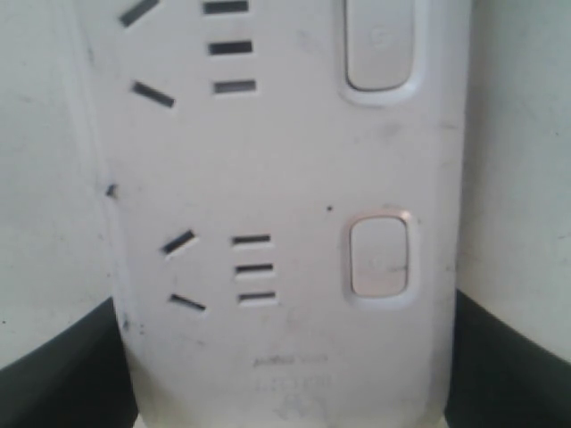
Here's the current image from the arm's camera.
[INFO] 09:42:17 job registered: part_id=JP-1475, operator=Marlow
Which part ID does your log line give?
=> The part ID is JP-1475.
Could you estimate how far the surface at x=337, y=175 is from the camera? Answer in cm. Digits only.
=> 7.1
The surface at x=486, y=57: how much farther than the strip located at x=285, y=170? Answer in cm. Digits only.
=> 3.0
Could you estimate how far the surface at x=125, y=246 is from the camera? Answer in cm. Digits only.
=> 7.5
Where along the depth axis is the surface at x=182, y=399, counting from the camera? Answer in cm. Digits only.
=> 8.6
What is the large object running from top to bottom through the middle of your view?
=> It is a white power strip.
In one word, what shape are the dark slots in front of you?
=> Rectangular
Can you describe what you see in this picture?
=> A scuffed white power strip with slotted outlets and rounded switches lies on a pale surface, with dark gripper parts at the lower left and lower right.
